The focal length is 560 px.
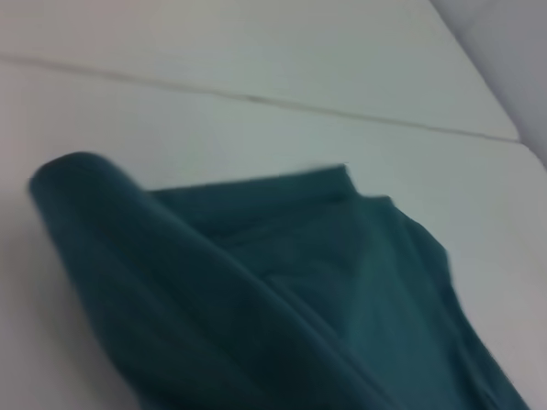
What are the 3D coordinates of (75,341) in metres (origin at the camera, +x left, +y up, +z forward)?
(0.079, -0.055, 0.225)

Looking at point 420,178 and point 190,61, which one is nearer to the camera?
point 190,61

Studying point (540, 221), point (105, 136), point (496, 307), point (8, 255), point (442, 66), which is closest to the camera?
point (8, 255)

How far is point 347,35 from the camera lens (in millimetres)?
576

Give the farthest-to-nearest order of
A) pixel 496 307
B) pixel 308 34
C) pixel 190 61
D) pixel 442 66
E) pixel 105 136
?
pixel 442 66, pixel 308 34, pixel 496 307, pixel 190 61, pixel 105 136

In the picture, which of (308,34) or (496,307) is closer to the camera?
(496,307)

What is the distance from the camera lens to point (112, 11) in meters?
0.366

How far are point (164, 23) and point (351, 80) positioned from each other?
0.195 meters

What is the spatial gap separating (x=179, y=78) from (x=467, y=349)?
10.22 inches

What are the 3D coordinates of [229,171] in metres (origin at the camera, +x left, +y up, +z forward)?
(0.027, 0.021, 0.342)

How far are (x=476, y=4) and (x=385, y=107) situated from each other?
14.29 inches

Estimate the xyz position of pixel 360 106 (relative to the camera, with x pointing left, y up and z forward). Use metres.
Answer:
(-0.077, 0.087, 0.499)

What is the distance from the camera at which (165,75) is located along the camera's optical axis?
36.0cm

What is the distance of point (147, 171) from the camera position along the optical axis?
0.988 ft

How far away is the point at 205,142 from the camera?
0.343 metres

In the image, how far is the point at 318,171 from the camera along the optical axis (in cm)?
39.1

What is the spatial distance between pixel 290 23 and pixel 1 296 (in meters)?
0.376

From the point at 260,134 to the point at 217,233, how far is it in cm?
10.8

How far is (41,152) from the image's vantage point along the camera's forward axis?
0.881ft

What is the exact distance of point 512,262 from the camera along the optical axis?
0.504 meters

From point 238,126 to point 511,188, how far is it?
36.5cm

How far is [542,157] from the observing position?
727 mm
